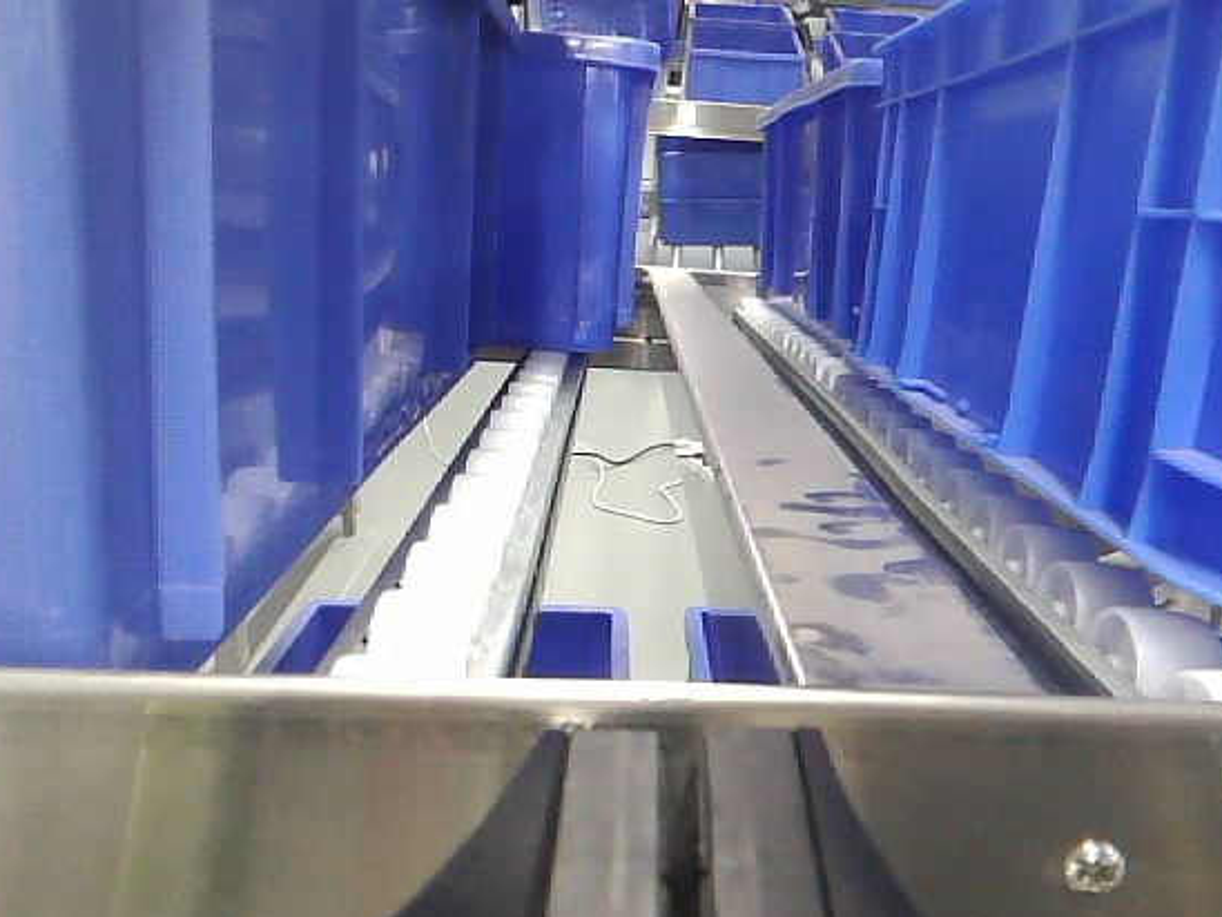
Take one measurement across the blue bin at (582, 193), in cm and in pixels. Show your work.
True span: about 8.4 cm
Opposite edges: (490, 184), (639, 199)
Span in the image = sqrt((639 - 490)^2 + (199 - 184)^2) = 150 px
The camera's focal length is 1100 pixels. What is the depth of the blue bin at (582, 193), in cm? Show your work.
Depth = focal length * true span / span in the image = 1100 * 8.4 / 150 = 61.6 cm
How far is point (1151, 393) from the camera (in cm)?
25.5
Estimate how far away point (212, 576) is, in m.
0.20
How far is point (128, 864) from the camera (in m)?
0.16
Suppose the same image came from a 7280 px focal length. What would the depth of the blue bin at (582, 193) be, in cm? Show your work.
Depth = focal length * true span / span in the image = 7280 * 8.4 / 150 = 407.7 cm
